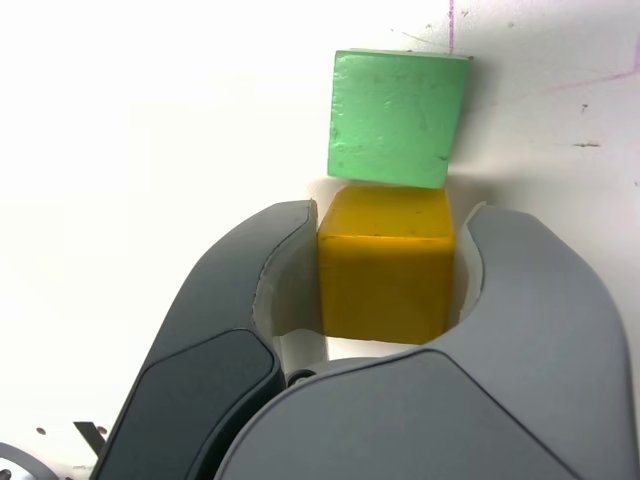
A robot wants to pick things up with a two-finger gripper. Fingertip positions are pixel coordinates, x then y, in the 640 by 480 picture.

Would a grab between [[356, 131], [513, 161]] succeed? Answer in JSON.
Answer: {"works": false, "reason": "finger_hits_object"}

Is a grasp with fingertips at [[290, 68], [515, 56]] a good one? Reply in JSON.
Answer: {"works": true}

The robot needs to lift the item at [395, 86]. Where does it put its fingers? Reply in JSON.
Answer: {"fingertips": [[314, 104], [477, 115]]}

